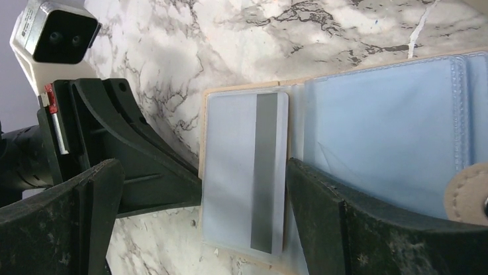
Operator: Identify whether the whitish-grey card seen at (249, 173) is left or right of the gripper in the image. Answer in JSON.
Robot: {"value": "right"}
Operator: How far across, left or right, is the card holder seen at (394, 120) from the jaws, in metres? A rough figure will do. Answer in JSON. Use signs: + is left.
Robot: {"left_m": -0.07}
